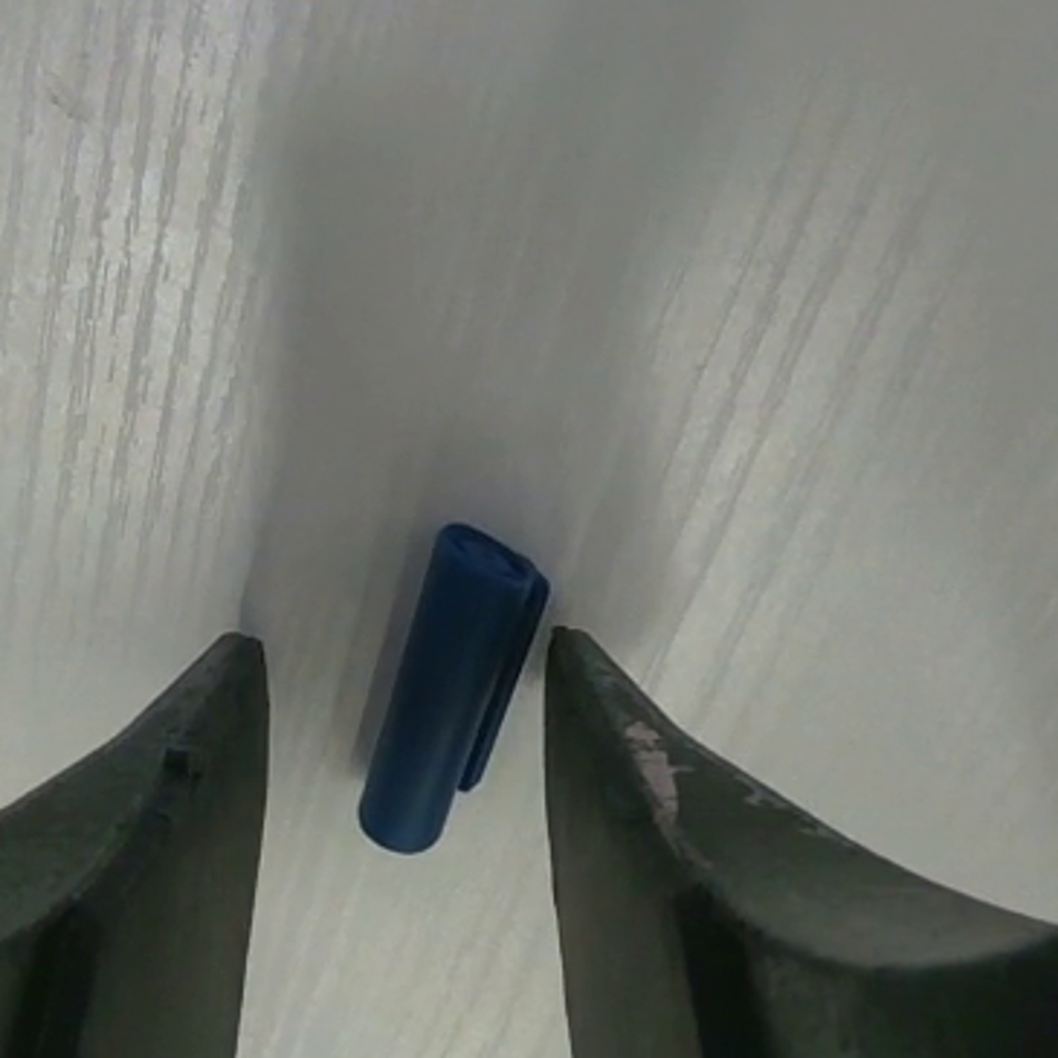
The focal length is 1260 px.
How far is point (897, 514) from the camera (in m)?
0.140
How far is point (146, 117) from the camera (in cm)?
12.5
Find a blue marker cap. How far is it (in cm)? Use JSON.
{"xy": [453, 691], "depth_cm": 14.4}
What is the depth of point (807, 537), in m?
0.142
